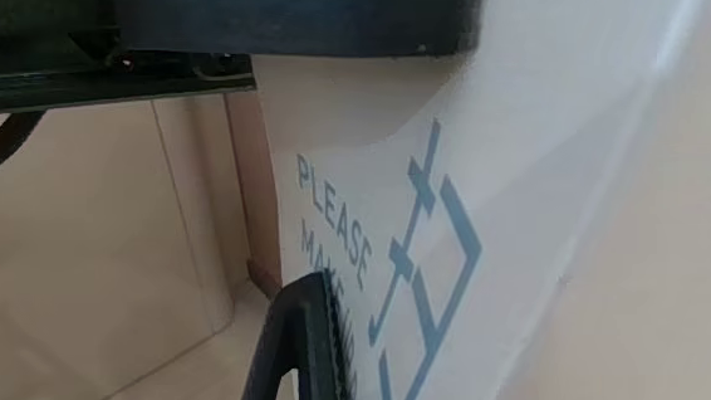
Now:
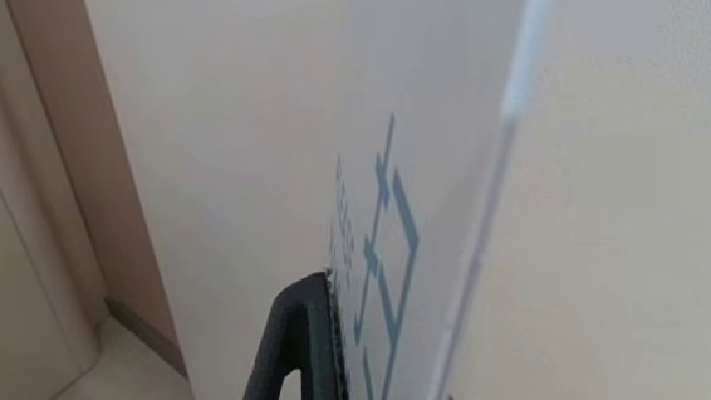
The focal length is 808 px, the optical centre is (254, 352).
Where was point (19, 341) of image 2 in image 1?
[160, 294]
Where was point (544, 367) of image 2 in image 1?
out of view
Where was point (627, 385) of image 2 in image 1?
out of view
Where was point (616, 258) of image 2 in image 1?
out of view
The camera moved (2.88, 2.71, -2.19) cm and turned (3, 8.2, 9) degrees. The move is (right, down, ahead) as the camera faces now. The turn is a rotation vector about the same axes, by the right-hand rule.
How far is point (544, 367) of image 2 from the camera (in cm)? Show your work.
Match in image 1: out of view, so can't triangulate
Estimated depth ≈ 49.5 cm
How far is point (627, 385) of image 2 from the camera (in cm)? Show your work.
Match in image 1: out of view, so can't triangulate
Estimated depth ≈ 45.5 cm
